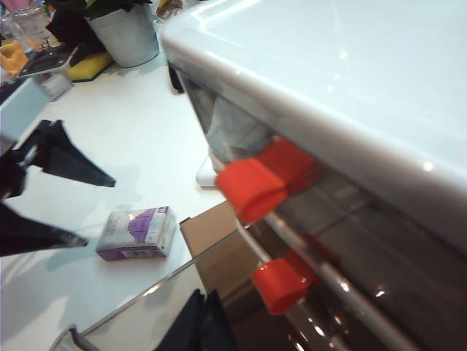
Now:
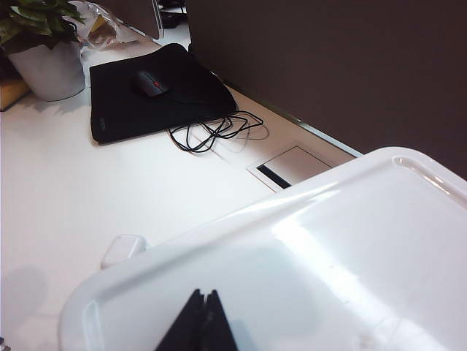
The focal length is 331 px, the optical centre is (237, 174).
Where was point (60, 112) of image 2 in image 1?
[140, 74]
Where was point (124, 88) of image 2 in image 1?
hidden
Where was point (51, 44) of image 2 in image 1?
[128, 8]
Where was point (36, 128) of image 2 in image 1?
[121, 89]
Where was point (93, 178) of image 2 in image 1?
[176, 119]
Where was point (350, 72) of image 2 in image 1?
out of view
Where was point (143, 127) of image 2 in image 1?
hidden
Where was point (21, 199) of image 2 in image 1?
[116, 141]
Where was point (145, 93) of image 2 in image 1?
hidden
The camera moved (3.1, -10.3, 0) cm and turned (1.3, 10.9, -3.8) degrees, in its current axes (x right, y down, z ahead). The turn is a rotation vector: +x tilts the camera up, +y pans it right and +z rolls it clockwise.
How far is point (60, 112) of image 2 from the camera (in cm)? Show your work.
Match in image 1: (140, 74)
Lens distortion: small
Without the rotation = (140, 74) rotated by (-1.3, -10.9, 3.8) degrees = (75, 66)
Shift in y = 66 − 112 = -46 px
Pixels from centre = 66 − 174 = -108 px
Depth = (focal length × move down − pixels from centre × move ahead) ÷ shift = (331 × (-10.3) − (-108) × 0) ÷ (-46) = (-3409.3 − 0) ÷ (-46) = -3409.3 ÷ (-46) = 74.1 cm
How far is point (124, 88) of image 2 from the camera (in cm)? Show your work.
Match in image 1: hidden, so can't triangulate
Depth by eye ≈ 75.8 cm
